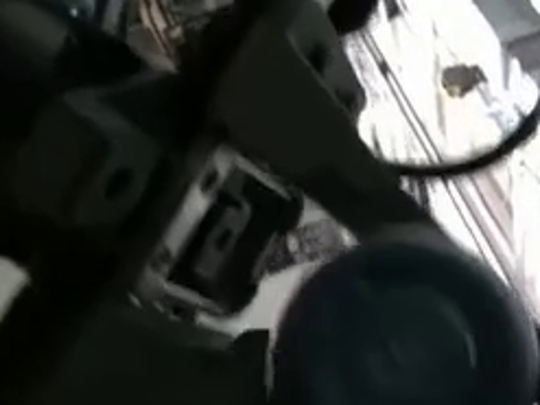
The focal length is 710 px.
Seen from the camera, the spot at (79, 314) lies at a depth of 0.14 m.
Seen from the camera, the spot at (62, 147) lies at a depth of 0.13 m.
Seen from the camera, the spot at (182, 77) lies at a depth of 0.14 m.
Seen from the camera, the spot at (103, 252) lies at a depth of 0.14 m.
